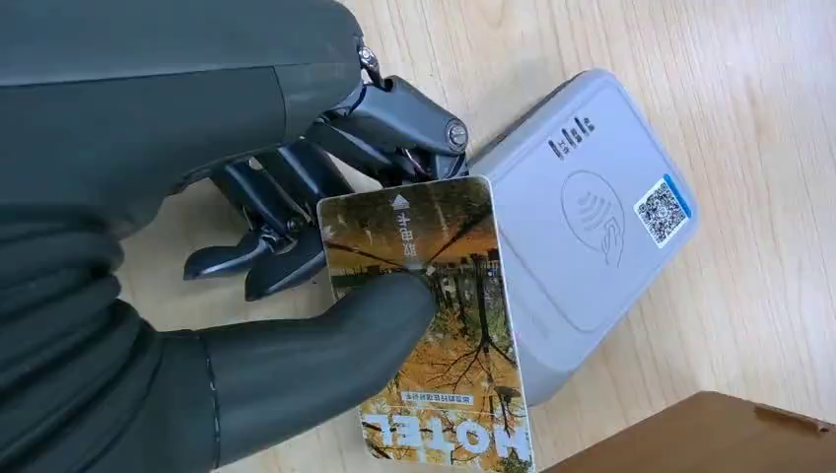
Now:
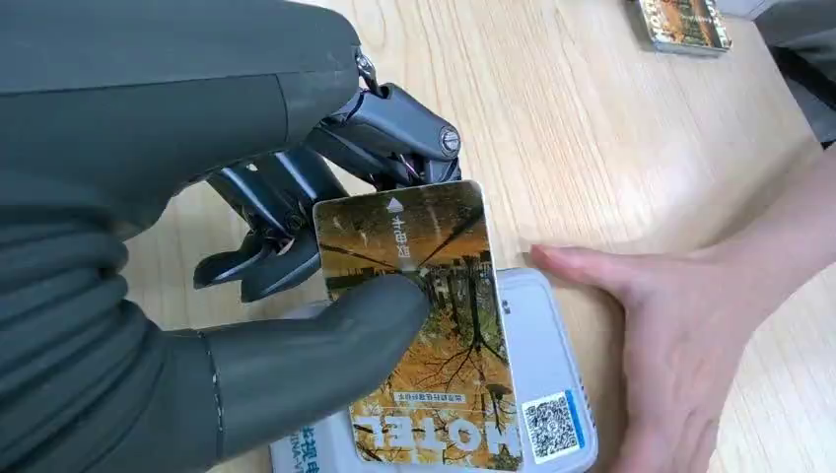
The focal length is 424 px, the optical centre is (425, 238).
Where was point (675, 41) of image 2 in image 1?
out of view
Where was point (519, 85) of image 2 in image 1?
out of view
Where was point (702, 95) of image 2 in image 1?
out of view
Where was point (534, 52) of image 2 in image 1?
out of view
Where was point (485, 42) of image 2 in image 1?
out of view
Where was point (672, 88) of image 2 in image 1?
out of view
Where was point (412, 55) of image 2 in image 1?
out of view
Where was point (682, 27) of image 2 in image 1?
out of view
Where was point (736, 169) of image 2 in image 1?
out of view
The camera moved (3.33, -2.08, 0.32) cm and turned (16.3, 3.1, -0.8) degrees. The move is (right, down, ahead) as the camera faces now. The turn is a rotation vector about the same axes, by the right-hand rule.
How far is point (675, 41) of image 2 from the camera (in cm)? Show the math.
In image 1: out of view, so can't triangulate
Estimated depth: about 33.2 cm
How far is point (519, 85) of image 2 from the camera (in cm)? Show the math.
In image 1: out of view, so can't triangulate
Estimated depth: about 26.0 cm
